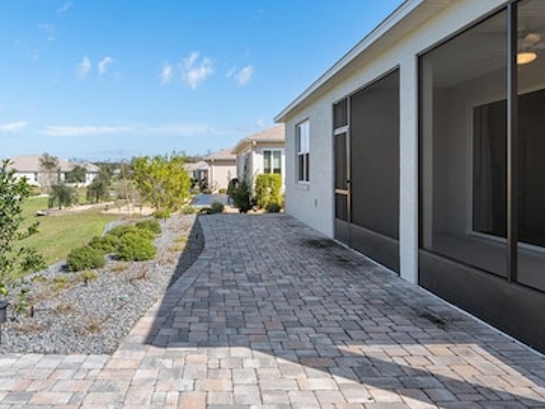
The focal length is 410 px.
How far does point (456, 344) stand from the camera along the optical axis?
13.9ft

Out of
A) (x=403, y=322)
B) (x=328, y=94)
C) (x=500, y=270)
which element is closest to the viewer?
(x=403, y=322)

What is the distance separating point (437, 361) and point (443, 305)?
170cm

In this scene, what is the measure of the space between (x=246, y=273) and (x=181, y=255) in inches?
86.9

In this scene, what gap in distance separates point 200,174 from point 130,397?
4292cm

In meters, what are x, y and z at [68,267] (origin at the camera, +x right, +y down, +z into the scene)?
(-3.71, 1.17, 6.97)

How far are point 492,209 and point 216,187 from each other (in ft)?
88.4

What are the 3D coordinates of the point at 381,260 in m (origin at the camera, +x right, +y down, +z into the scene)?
(1.72, 0.91, 7.48)

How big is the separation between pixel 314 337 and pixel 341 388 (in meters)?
0.97

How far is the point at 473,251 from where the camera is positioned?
761 centimetres

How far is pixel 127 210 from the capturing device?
19397 mm

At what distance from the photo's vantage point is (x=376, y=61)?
7412 mm

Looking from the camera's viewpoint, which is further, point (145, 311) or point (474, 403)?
point (145, 311)

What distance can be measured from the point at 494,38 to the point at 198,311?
5165mm

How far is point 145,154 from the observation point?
1563 cm

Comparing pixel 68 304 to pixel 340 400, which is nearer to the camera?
pixel 340 400

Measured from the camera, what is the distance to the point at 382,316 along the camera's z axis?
4963mm

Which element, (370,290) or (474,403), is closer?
(474,403)

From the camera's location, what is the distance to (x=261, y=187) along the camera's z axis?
17.7 metres

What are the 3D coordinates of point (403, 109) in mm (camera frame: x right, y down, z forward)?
(1838, -1412, 6468)

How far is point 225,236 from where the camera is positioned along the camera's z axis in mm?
10350

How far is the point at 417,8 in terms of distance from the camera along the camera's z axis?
5.36 metres

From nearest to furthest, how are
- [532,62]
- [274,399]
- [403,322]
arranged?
[274,399] → [403,322] → [532,62]
